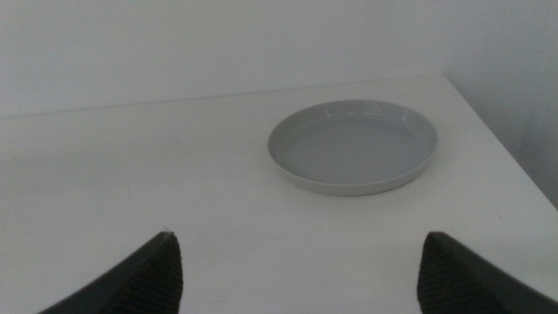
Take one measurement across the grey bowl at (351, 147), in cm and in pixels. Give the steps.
Real size ≈ 17.7 cm
Edge pixels: (268, 147), (435, 147)
Size in the image = 435 − 268 = 167 px
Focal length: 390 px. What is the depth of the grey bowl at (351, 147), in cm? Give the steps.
Depth = focal length × real size / size in the image = 390 × 17.7 / 167 = 41.3 cm
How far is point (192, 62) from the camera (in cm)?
60.9
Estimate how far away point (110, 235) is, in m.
0.38
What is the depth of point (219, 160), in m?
0.47
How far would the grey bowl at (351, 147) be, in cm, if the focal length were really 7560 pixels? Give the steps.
Depth = focal length × real size / size in the image = 7560 × 17.7 / 167 = 801.3 cm
